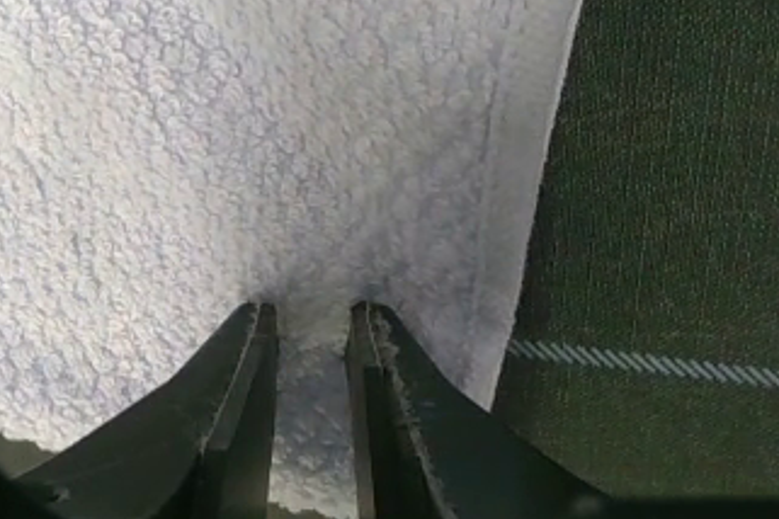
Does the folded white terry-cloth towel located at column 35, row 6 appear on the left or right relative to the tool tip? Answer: Left
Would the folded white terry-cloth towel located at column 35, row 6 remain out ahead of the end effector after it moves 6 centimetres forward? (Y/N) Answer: N
